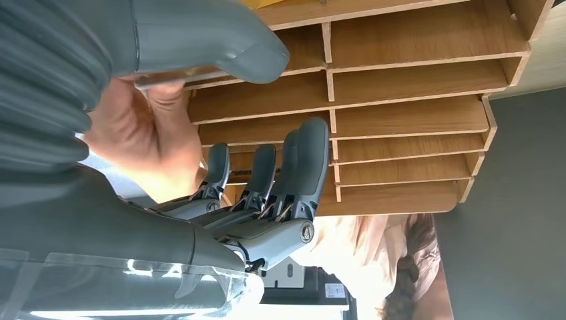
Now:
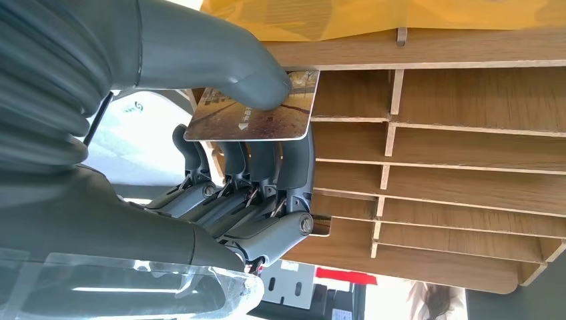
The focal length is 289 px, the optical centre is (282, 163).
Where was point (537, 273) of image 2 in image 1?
[468, 188]
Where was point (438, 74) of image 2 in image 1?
[360, 26]
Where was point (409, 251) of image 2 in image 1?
[368, 190]
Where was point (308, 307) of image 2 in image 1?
[301, 285]
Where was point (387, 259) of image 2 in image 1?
[351, 201]
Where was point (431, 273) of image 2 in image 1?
[388, 206]
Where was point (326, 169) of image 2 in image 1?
[285, 123]
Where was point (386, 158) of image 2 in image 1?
[331, 103]
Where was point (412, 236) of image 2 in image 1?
[367, 174]
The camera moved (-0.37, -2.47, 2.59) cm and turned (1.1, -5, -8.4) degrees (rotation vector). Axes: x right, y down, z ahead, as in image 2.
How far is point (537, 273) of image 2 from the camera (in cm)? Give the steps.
Match in image 1: (468, 188)
Lens distortion: small
Corrected for the turn = (468, 188) rotated by (-1.1, 5, 8.4) degrees = (500, 226)
Disparity in y = 226 - 273 = -47 px
Pixels from centre = 226 - 163 = 63 px
Depth = (focal length × move down - pixels from centre × move ahead) / disparity = (289 × (-2.47) - 63 × 2.59) / (-47) = (-713.83 - 163.17) / (-47) = -877 / (-47) = 18.7 cm
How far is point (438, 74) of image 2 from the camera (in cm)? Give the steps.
Match in image 1: (360, 26)
Lens distortion: small
Corrected for the turn = (360, 26) rotated by (-1.1, 5, 8.4) degrees = (406, 44)
Disparity in x = 406 - 438 = -32 px
Pixels from centre = 406 - 282 = 124 px
Depth = (focal length × move right - pixels from centre × move ahead) / disparity = (289 × (-0.37) - 124 × 2.59) / (-32) = (-106.93 - 321.16) / (-32) = -428.09 / (-32) = 13.4 cm
